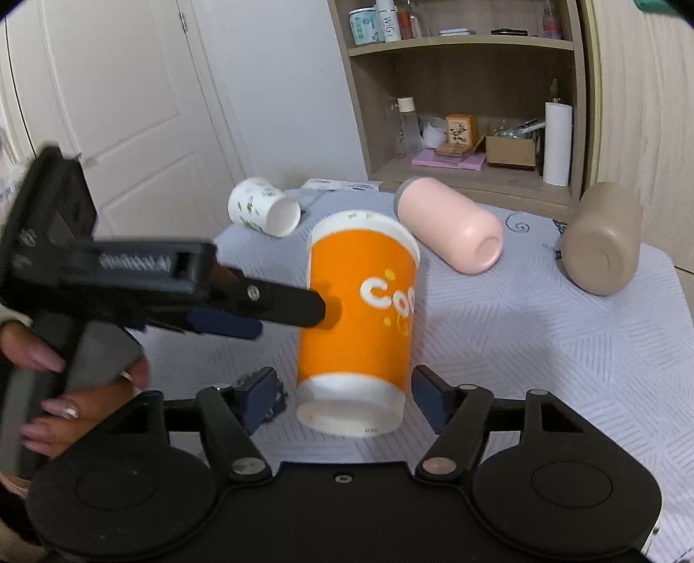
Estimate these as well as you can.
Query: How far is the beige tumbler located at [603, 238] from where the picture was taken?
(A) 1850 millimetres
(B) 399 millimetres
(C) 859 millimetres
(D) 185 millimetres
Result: (D) 185 millimetres
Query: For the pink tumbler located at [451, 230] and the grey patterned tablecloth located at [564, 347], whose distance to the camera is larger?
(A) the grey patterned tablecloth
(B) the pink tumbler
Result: (B) the pink tumbler
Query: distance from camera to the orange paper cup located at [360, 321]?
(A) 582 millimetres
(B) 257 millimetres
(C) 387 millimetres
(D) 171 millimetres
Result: (D) 171 millimetres
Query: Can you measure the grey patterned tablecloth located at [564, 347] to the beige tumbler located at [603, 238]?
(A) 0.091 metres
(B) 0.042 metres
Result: (A) 0.091 metres
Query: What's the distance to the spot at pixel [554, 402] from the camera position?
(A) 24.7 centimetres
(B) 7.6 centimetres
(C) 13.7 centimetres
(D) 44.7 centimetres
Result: (B) 7.6 centimetres
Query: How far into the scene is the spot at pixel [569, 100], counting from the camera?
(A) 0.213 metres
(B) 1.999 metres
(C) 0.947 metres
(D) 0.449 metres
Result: (D) 0.449 metres
